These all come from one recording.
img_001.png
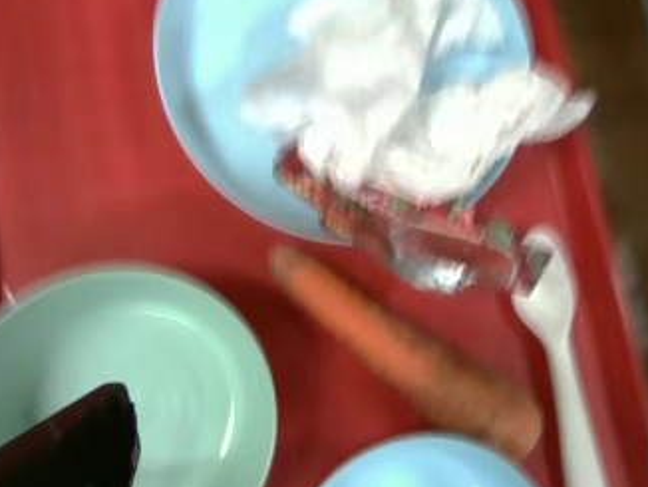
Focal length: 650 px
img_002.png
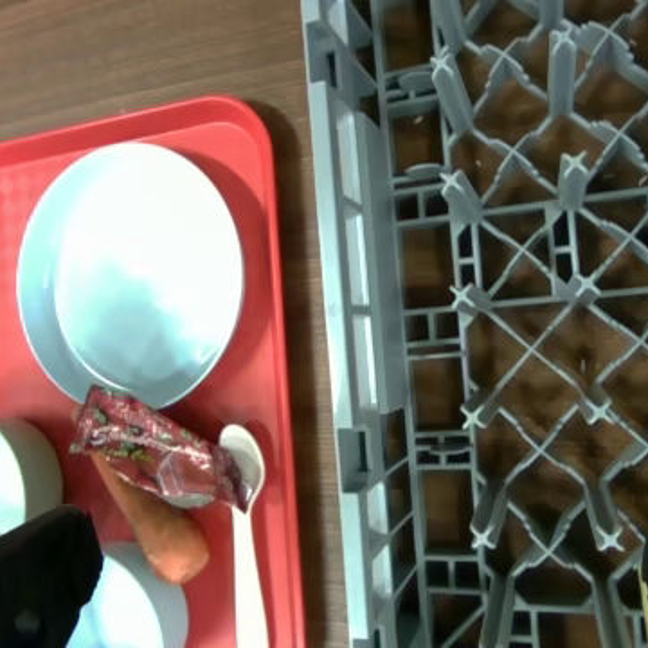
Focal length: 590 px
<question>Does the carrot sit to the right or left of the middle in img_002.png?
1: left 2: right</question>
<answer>1</answer>
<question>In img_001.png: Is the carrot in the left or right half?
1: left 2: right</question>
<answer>2</answer>
